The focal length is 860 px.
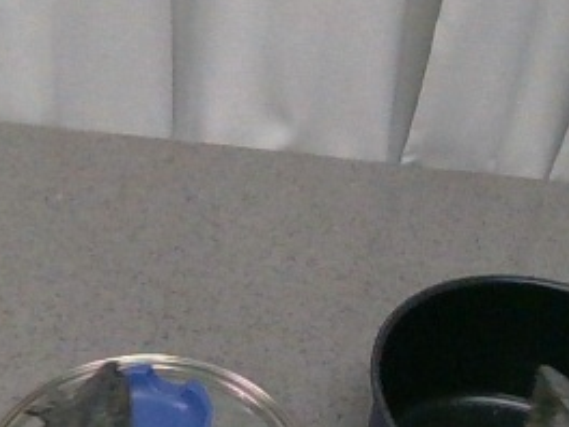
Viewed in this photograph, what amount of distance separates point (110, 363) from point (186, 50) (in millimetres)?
316

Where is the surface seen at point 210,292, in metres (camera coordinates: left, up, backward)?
(0.049, -0.052, -0.563)

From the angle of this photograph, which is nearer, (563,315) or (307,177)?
(563,315)

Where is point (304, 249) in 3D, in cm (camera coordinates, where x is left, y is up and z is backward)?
(-1.4, -2.6, -61.9)

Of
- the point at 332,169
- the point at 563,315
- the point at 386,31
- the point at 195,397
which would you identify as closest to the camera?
the point at 195,397

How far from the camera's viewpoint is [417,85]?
0.70 meters

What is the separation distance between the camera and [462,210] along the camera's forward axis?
0.68m

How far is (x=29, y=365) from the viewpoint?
0.49 meters

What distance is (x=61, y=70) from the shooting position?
71.0 centimetres

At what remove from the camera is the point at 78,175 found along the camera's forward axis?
0.67m

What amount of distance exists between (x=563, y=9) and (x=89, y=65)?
1.237ft

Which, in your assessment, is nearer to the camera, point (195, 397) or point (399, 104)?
point (195, 397)

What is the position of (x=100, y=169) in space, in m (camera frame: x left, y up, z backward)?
(0.148, 0.035, -0.686)

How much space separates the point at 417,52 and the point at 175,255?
0.841 feet

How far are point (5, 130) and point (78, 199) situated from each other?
0.13 meters

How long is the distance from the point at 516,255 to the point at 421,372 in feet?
0.69

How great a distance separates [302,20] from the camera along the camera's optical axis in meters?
0.67

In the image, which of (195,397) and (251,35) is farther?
(251,35)

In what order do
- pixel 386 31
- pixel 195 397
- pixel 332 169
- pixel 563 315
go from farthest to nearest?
pixel 332 169 → pixel 386 31 → pixel 563 315 → pixel 195 397

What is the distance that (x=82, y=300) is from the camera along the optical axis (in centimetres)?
54.4

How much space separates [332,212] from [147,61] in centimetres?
19.6

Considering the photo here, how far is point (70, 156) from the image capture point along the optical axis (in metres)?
0.70

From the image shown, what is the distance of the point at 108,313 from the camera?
1.758ft
